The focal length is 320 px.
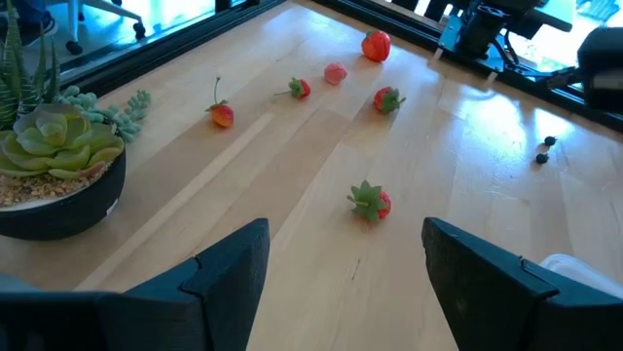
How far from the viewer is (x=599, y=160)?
1.574 ft

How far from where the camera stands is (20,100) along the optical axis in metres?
0.198

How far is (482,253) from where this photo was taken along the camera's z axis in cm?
7.5

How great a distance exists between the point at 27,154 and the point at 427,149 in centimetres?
38.8

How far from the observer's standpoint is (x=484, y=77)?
0.590 metres

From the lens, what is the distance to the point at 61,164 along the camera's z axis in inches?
7.37

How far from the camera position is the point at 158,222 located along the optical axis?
0.842 ft

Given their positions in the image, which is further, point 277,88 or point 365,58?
point 365,58

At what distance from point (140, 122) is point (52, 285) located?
173mm

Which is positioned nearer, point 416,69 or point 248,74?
point 248,74

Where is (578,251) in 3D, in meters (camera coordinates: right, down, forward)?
(0.294, 0.080, 0.347)

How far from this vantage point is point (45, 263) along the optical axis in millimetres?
217

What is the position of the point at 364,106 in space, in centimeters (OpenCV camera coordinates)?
(7.0, -10.1, 43.9)

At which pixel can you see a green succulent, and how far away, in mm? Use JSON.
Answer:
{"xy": [58, 145], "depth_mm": 194}

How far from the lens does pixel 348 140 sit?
15.02 inches

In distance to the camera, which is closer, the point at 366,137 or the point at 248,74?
the point at 366,137

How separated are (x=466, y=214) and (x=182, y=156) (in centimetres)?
30.5

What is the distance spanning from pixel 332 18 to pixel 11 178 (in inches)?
22.83
